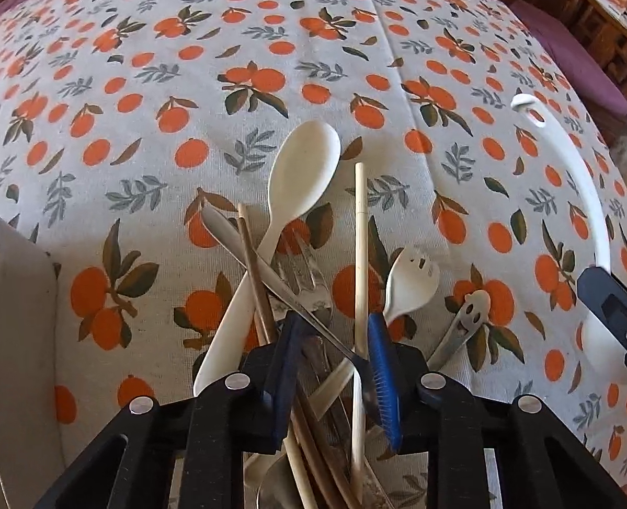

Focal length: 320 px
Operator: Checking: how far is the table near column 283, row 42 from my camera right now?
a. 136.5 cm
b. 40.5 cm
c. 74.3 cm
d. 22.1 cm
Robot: d
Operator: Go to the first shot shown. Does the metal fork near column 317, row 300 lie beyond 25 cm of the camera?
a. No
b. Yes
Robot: a
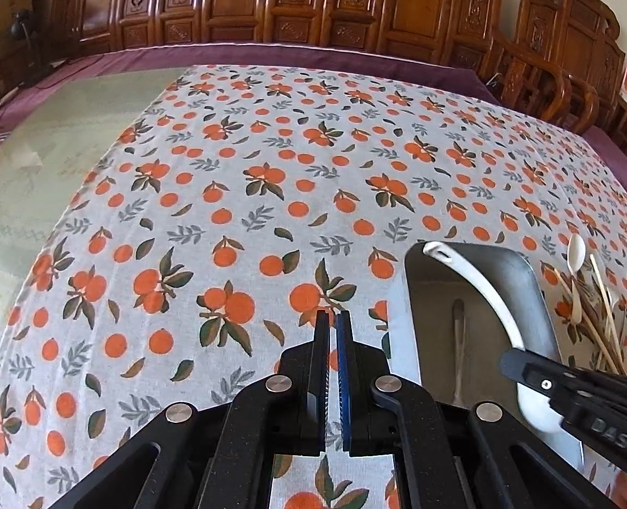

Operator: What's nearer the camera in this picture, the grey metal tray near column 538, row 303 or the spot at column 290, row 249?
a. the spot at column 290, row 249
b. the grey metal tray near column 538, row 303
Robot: b
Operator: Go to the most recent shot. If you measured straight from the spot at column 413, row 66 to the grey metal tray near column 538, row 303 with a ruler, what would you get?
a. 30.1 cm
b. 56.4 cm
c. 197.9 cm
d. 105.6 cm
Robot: d
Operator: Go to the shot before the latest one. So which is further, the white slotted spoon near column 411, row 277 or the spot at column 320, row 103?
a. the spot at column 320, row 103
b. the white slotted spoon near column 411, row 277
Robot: a
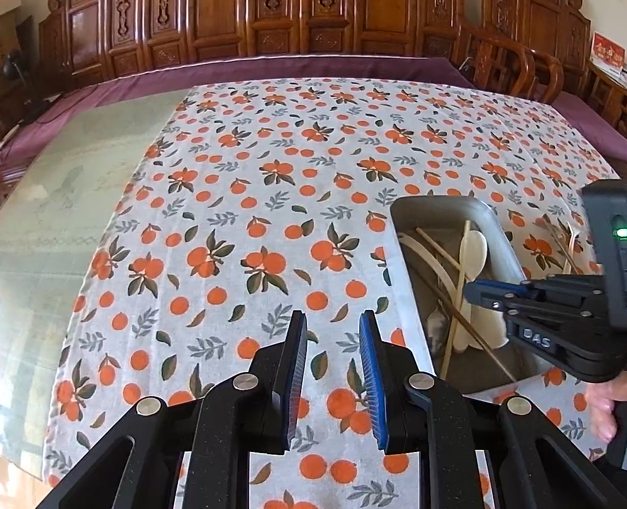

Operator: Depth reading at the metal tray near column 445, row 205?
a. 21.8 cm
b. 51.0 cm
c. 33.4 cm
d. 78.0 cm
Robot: c
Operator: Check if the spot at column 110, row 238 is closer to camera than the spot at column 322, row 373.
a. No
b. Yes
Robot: a
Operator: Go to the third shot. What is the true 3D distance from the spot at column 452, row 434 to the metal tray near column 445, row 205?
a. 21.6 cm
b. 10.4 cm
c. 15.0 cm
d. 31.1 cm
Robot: d
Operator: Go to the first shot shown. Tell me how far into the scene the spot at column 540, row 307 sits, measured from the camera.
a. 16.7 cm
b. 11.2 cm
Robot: a
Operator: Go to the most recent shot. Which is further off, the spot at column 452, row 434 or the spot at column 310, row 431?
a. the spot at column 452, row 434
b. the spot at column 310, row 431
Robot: b
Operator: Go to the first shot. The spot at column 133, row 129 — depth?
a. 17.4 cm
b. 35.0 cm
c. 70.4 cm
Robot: a
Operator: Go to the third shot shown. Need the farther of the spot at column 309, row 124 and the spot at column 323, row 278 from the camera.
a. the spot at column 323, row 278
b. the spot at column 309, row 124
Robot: b
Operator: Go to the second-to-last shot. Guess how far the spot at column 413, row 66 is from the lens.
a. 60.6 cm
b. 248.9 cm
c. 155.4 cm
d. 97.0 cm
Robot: d
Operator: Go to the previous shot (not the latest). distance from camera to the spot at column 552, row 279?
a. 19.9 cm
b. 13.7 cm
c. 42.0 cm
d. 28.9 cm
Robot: d
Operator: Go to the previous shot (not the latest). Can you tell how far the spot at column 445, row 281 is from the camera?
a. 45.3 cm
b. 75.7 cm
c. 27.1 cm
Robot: c
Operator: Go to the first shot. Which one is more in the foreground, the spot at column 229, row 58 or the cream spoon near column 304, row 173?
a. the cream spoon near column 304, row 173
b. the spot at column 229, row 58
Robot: a
